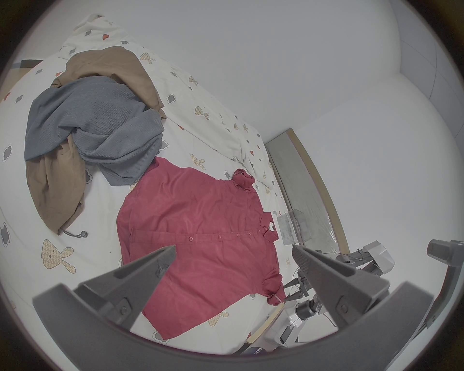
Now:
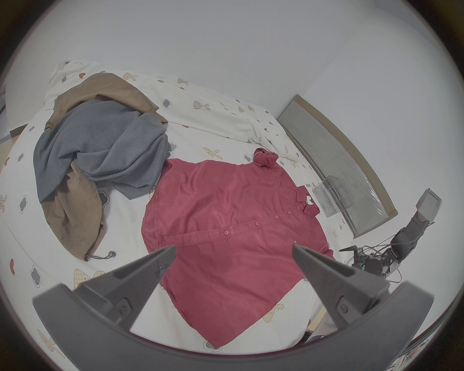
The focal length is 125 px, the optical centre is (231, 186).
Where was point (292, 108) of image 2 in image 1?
[282, 139]
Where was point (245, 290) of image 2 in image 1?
[196, 293]
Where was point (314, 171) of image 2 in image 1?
[283, 201]
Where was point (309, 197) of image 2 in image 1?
[272, 223]
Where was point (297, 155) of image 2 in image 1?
[272, 183]
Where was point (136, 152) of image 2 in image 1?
[132, 146]
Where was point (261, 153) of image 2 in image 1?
[241, 174]
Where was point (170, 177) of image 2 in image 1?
[154, 175]
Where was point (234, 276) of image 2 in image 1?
[189, 279]
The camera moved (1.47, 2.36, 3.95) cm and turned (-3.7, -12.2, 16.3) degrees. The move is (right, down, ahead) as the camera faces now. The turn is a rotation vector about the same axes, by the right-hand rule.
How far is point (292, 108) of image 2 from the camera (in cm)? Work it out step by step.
In image 1: (282, 139)
Lens distortion: too large to triangulate
Estimated depth ≈ 117.1 cm
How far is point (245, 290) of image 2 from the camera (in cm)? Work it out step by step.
In image 1: (196, 293)
Lens distortion: too large to triangulate
Estimated depth ≈ 23.2 cm
